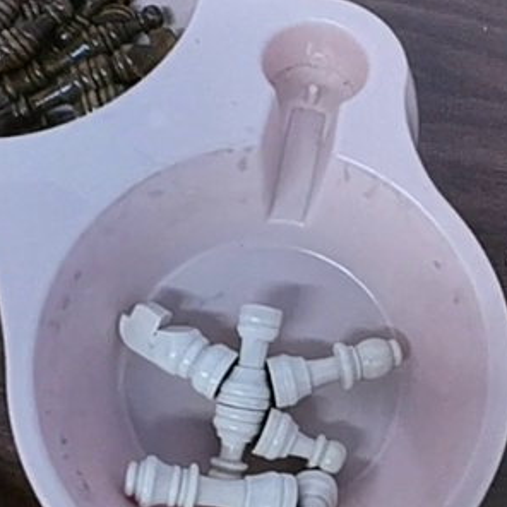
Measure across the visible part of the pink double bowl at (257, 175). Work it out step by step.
Real size ≈ 12.5 cm
Opposite edges: (3, 329), (420, 164)
Size in pixels = sqrt((420 - 3)^2 + (329 - 164)^2) = 448 px
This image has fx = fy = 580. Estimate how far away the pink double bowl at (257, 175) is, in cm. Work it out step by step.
Depth = focal length * real size / size in pixels = 580 * 12.5 / 448 = 16.2 cm
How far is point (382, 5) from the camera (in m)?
0.238
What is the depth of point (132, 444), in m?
0.174
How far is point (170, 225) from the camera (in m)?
0.177
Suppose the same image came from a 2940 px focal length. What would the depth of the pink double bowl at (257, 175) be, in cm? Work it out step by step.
Depth = focal length * real size / size in pixels = 2940 * 12.5 / 448 = 82.0 cm
